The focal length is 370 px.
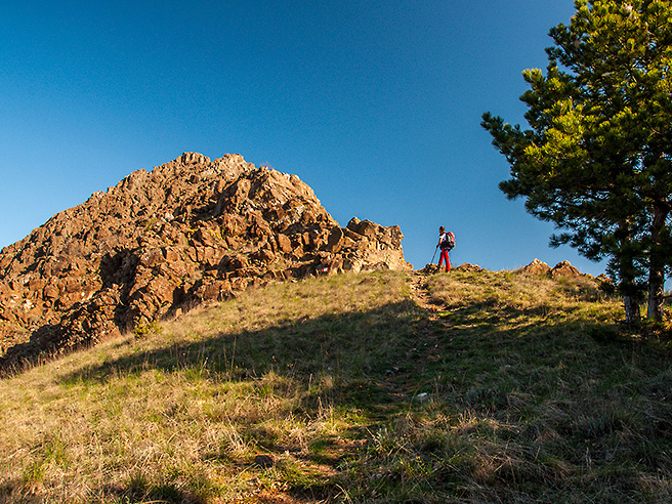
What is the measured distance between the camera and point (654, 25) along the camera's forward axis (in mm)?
7909

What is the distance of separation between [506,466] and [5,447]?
583cm

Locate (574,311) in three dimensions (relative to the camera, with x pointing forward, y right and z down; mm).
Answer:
(9458, 6361, 1602)

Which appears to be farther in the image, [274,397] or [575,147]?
[575,147]

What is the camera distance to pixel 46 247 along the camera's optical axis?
1564 inches

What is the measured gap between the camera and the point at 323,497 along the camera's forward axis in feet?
11.1

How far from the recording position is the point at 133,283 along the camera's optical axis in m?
24.5

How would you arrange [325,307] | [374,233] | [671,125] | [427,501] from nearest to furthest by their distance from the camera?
[427,501]
[671,125]
[325,307]
[374,233]

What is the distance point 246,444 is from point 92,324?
21995 mm

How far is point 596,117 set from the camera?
290 inches

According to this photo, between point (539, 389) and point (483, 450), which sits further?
point (539, 389)

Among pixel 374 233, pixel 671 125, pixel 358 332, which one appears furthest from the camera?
pixel 374 233

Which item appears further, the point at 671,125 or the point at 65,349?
the point at 65,349

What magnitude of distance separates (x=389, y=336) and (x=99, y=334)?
17788 mm

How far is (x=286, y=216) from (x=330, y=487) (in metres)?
28.7

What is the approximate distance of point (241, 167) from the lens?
5142cm

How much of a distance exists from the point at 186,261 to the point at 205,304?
8212 millimetres

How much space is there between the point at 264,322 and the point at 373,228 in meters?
14.9

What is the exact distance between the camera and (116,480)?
11.6 ft

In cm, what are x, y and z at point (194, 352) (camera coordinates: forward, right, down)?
(1034, -388, 278)

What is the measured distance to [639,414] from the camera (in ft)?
13.7

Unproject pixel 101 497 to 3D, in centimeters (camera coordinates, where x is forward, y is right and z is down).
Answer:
(327, -201, 211)

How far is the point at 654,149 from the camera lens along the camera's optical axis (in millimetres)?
6718
